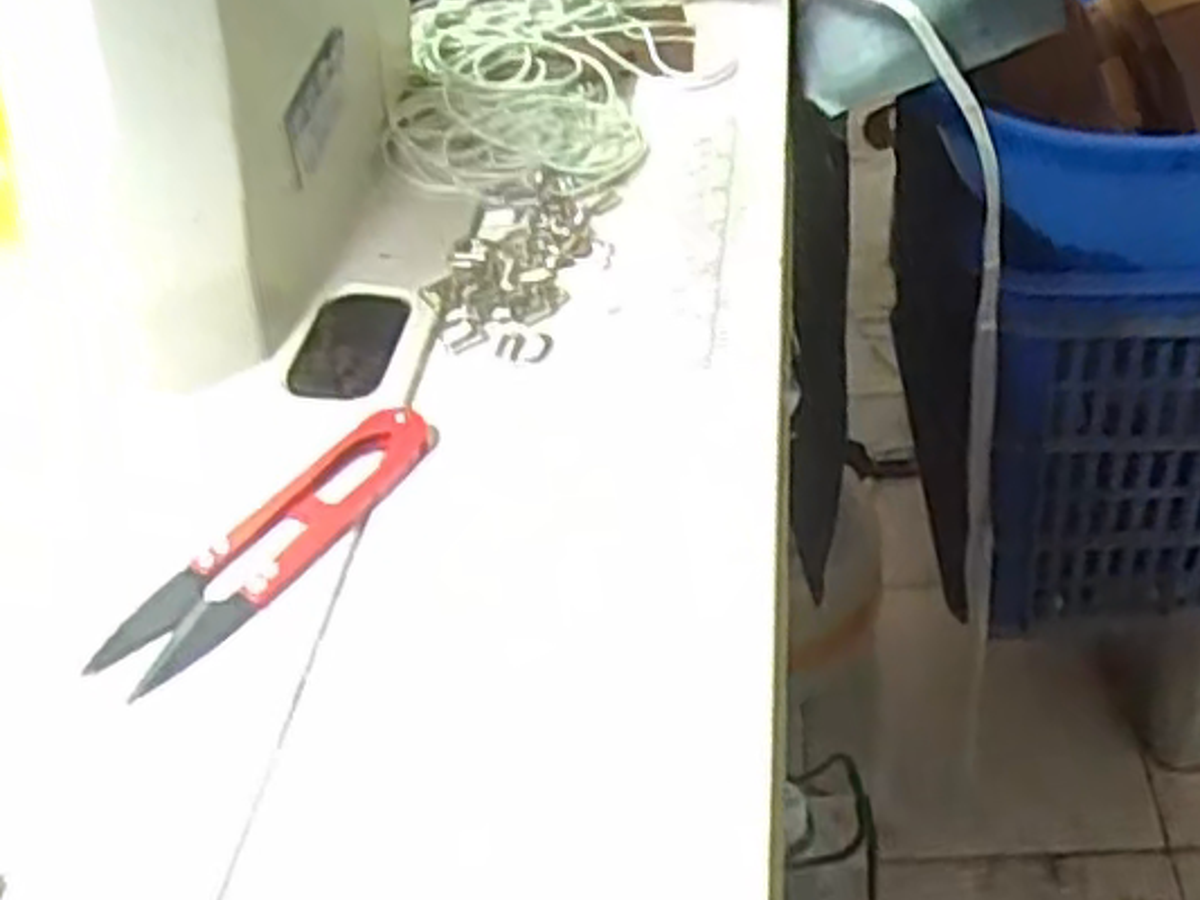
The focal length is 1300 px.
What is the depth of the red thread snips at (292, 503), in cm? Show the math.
Edges: (87, 674), (411, 407)
Real span: about 10.7 cm
Span in pixels = sqrt((411 - 87)^2 + (674 - 407)^2) = 420 px
Distance from the camera = focal length * real span / span in pixels = 1300 * 10.7 / 420 = 33.1 cm
